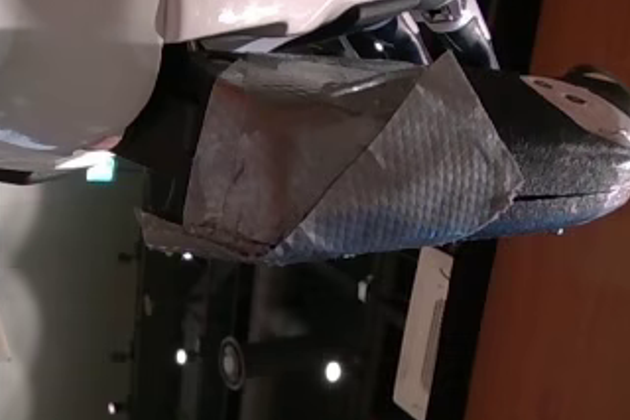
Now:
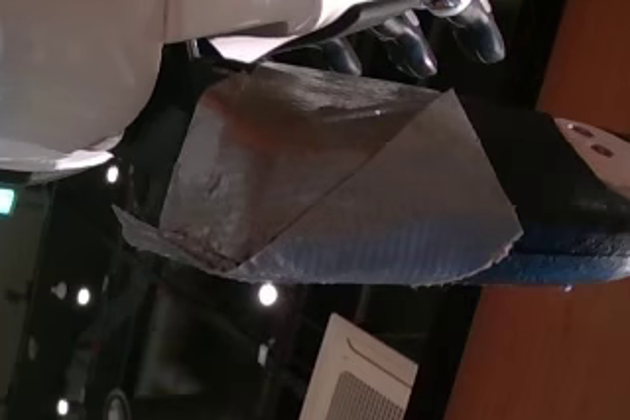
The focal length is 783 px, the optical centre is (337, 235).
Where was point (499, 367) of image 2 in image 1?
[525, 268]
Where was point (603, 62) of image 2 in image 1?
out of view
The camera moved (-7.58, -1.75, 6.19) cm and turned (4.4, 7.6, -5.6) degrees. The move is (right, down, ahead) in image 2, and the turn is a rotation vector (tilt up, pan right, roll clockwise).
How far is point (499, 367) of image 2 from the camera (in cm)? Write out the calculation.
Match in image 1: (525, 268)
Lens distortion: small
With the camera's turn undone = (525, 268) rotated by (-4.4, -7.6, 5.6) degrees = (412, 340)
Disparity in x = 412 − 499 = -87 px
Pixels from centre = 412 − 337 = 75 px
Depth = (focal length × move right − pixels from centre × move ahead) / disparity = (783 × (-7.58) − 75 × 6.19) / (-87) = (-5935.14 − 464.25) / (-87) = -6399.39 / (-87) = 73.6 cm
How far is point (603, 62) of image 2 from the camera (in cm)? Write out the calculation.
Match in image 1: out of view, so can't triangulate
Depth by eye ≈ 68.9 cm
